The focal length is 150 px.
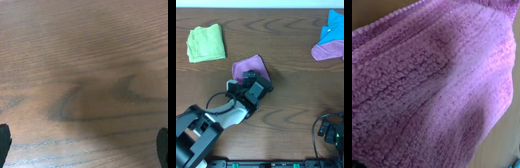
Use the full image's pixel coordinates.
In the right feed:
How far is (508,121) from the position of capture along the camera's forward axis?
30.3cm

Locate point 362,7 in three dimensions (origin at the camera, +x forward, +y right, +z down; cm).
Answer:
(7.5, -3.5, -3.7)

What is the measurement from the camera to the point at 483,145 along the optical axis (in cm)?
24.0

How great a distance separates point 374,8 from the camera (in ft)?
0.258

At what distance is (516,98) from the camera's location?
297 millimetres

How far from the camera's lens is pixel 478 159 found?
0.242m

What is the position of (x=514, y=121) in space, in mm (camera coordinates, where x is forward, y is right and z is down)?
(337, 183, 86)

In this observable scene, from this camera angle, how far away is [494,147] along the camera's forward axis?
0.928ft

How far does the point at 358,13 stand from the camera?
0.075 m

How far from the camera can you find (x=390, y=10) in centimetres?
8.3

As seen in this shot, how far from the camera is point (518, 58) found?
24.2cm

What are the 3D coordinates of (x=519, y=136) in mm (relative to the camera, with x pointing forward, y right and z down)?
(420, 243, 153)
